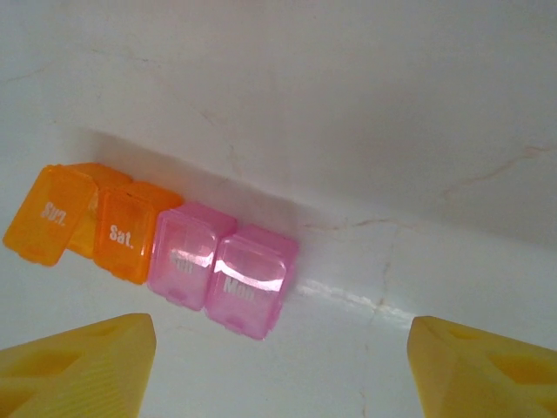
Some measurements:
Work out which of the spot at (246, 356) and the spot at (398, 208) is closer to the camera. The spot at (398, 208).
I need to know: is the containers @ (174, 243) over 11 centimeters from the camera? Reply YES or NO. YES.
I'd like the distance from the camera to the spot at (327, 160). 13.3 centimeters.
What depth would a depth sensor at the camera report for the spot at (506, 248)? 12.1 centimeters.
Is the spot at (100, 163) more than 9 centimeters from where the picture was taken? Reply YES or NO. YES.
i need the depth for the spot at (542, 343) 12.5 centimeters.
